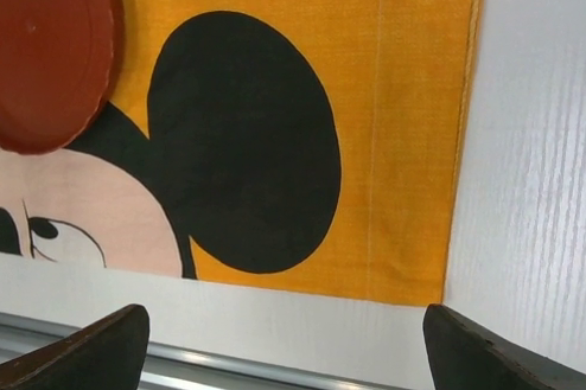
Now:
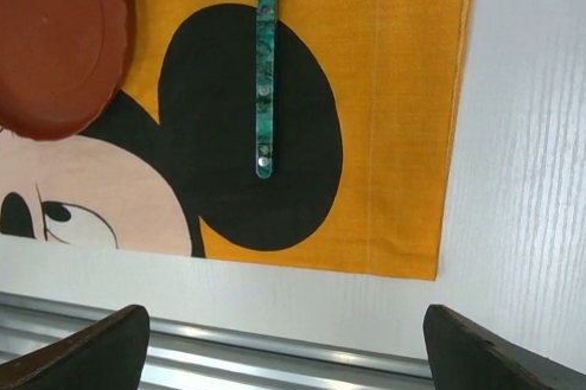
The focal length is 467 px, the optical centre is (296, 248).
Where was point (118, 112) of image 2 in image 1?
[105, 125]
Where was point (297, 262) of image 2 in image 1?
[293, 286]
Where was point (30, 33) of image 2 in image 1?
[16, 43]
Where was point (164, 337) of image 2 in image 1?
[156, 361]
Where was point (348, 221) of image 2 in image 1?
[347, 243]
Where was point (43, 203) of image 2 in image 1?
[29, 219]
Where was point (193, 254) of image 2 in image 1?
[184, 275]
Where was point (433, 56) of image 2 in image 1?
[439, 67]
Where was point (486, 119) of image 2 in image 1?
[498, 135]
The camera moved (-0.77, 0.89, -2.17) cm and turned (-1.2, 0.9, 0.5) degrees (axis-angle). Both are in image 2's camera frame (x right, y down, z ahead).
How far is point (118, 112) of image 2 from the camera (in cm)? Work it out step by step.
Match in image 1: (105, 125)
Lens distortion: small
With the camera's turn undone = (105, 125) rotated by (1.2, -0.9, -0.5) degrees = (94, 115)
Parallax in x = 94 − 118 = -24 px
Pixels from centre = 94 − 296 = -202 px
Depth = (focal length × move right − pixels from centre × move ahead) / parallax = (467 × (-0.77) − (-202) × (-2.17)) / (-24) = (-359.59 − 438.34) / (-24) = -797.93 / (-24) = 33.2 cm
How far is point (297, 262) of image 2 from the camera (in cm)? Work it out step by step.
Match in image 1: (293, 286)
Lens distortion: small
With the camera's turn undone = (293, 286) rotated by (1.2, -0.9, -0.5) degrees = (286, 276)
Parallax in y = 276 − 262 = 14 px
Pixels from centre = 276 − 248 = 28 px
Depth = (focal length × move down − pixels from centre × move ahead) / parallax = (467 × 0.89 − 28 × (-2.17)) / 14 = (415.63 − (-60.76)) / 14 = 476.39 / 14 = 34.0 cm
